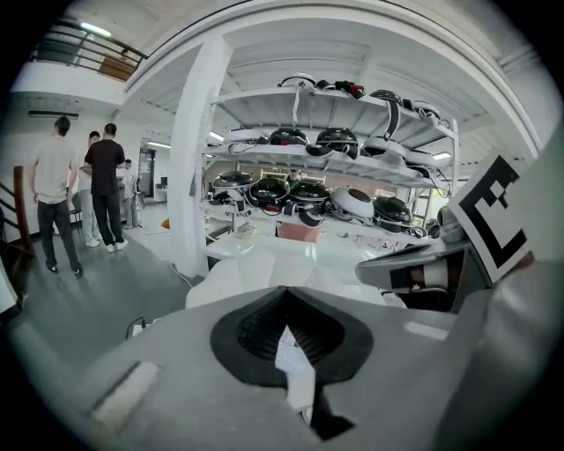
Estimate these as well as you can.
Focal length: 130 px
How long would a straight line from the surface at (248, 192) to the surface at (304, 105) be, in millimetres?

769

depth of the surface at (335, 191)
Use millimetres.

959

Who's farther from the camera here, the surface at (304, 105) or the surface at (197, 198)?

surface at (197, 198)

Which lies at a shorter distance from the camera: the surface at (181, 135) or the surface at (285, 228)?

surface at (181, 135)

